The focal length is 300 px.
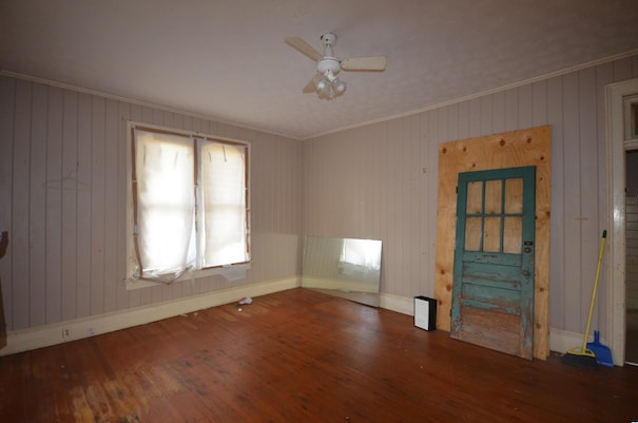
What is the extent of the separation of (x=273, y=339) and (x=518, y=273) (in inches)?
107

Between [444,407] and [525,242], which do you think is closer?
[444,407]

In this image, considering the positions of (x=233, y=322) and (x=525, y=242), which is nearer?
(x=525, y=242)

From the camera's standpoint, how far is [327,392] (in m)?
2.41

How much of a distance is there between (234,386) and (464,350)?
229cm

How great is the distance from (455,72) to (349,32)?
4.32 feet

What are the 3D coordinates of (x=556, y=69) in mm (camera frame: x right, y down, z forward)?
(2329, -1398, 2922)

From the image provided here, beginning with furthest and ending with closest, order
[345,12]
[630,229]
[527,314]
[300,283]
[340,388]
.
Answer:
[300,283]
[630,229]
[527,314]
[340,388]
[345,12]

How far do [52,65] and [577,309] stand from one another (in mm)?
5588

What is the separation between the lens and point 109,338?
3427 millimetres

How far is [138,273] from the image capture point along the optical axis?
380 centimetres

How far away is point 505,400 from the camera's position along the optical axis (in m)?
2.30

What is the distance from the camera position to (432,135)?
3976 mm

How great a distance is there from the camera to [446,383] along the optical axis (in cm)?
252

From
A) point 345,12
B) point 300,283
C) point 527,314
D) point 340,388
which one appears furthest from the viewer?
point 300,283

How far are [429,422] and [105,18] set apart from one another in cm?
364

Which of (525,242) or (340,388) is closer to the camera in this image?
(340,388)

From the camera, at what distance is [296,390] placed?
2.44 meters

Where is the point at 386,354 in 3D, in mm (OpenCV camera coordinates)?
(677, 1441, 3023)

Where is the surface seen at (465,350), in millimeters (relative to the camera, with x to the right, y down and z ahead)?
(1521, 1445, 3119)

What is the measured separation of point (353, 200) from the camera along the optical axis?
4.96 meters

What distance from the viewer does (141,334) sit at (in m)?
3.53

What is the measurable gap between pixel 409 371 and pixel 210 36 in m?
3.30
